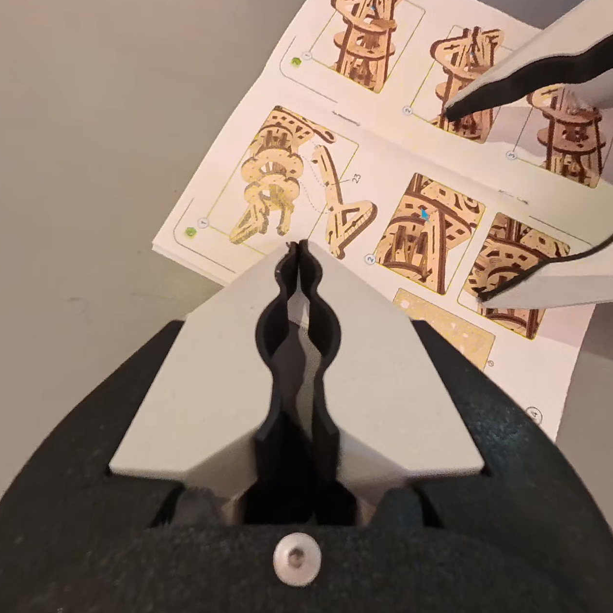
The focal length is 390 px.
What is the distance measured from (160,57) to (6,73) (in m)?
0.066

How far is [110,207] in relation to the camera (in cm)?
15.4

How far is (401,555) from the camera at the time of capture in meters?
0.052

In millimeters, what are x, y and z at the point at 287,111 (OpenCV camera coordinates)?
(-9, -85, 166)

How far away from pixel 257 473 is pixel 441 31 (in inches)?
8.06

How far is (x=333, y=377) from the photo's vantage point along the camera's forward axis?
0.080 m

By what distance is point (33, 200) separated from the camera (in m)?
0.153

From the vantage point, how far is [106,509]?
60mm

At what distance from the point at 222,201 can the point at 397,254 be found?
0.074 m

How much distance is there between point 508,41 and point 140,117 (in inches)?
6.80

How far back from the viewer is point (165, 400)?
0.077 metres

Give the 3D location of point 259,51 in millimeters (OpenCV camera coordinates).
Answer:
(-22, -116, 172)

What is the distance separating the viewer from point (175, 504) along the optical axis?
0.202ft

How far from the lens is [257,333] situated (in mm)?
92

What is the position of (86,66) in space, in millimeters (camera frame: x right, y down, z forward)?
(-97, -106, 166)

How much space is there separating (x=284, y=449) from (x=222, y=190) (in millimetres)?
103

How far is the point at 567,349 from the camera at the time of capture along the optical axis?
151mm
